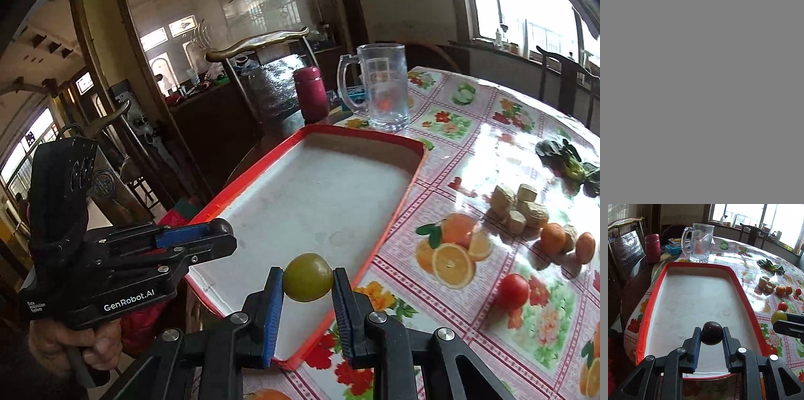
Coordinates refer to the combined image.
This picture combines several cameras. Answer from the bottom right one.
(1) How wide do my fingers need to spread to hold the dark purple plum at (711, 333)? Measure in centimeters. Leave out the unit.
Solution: 2.3
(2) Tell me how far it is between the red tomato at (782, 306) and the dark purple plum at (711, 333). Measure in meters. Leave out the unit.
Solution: 0.247
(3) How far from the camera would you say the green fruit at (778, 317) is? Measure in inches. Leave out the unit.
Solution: 4.8
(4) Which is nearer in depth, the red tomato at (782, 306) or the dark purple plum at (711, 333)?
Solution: dark purple plum
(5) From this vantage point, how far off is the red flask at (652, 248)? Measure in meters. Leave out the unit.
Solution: 0.359
